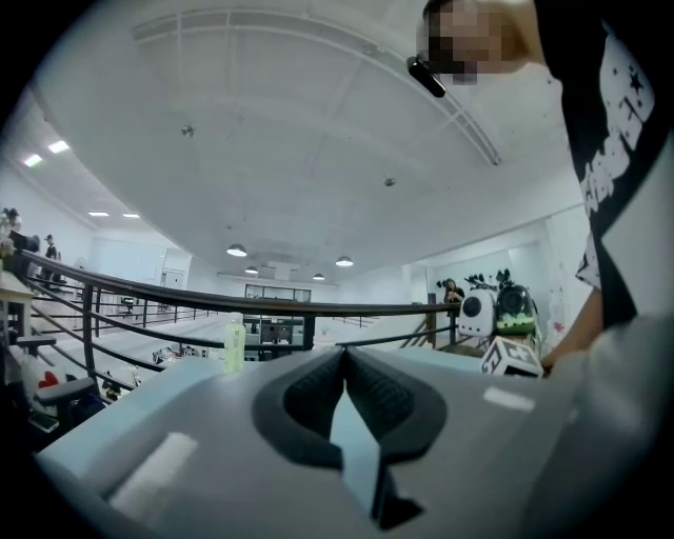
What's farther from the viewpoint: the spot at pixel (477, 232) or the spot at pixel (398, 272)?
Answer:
spot at pixel (398, 272)
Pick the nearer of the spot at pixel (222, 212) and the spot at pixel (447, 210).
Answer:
spot at pixel (447, 210)
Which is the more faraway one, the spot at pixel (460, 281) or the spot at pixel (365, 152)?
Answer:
spot at pixel (460, 281)
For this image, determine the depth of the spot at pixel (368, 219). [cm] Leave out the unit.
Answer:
446
